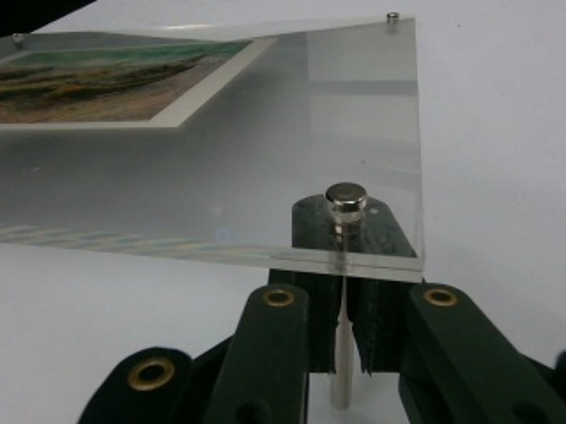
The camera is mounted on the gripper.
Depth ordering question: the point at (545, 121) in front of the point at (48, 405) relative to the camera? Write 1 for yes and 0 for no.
0

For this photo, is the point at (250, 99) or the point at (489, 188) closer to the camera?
The point at (489, 188).

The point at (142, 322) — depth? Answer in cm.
14.4 cm.

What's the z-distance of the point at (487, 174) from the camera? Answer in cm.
15.9 cm.

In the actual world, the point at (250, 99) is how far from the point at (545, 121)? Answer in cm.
15.4 cm.

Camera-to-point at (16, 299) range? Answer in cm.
16.3 cm.

